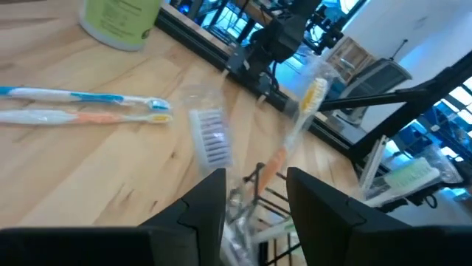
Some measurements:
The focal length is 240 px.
Q: After a 0.2 metres push forward along its pointing axis, is the end effector still shy of the toothbrush at (17, 92)?
A) Yes
B) No
A: B
Q: In which lateral direction, left or right, does the toothbrush at (17, 92) sit relative to the gripper?
A) right
B) left
A: B
